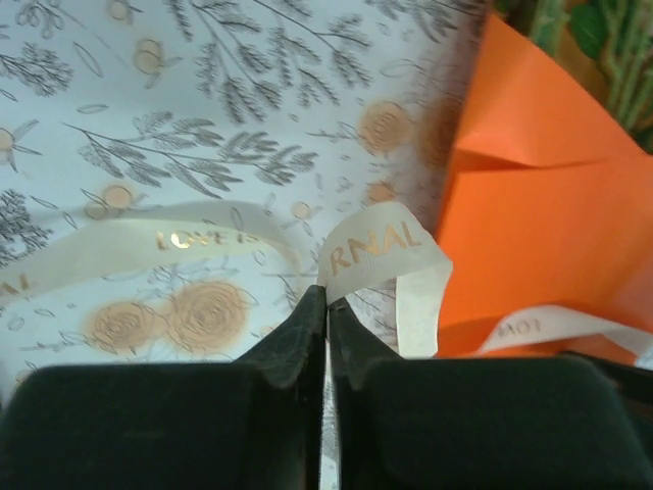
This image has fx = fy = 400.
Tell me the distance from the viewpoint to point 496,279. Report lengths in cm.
24.5 cm
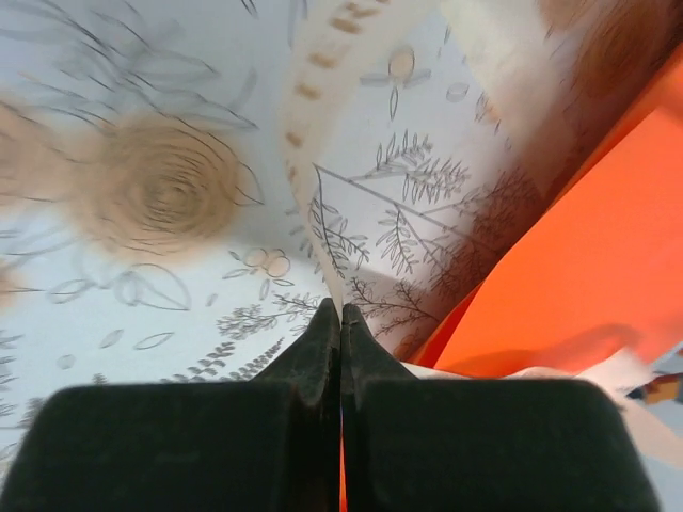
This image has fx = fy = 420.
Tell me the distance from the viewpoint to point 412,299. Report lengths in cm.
20.1 cm
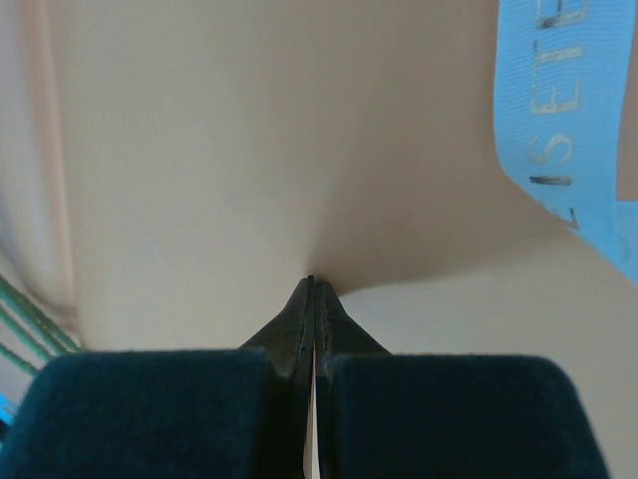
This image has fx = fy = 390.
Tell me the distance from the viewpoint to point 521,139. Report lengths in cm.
9.3 cm
